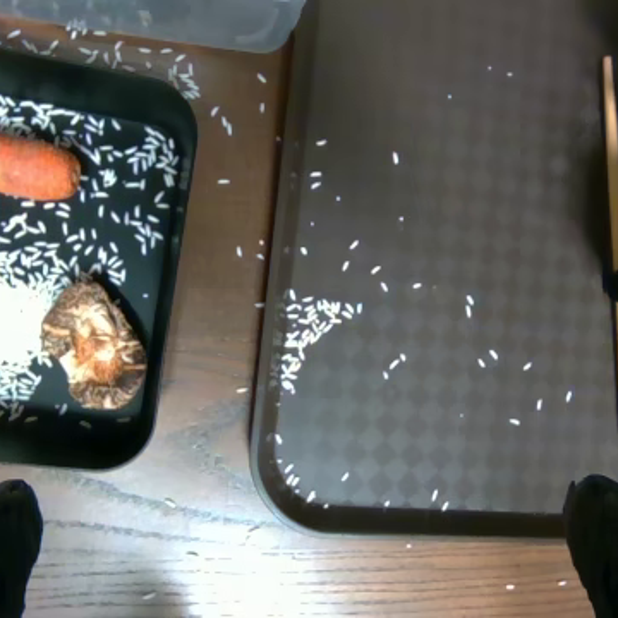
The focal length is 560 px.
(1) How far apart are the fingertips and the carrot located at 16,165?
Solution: 23.6 centimetres.
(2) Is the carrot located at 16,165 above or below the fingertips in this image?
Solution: Above.
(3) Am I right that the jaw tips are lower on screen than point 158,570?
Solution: No.
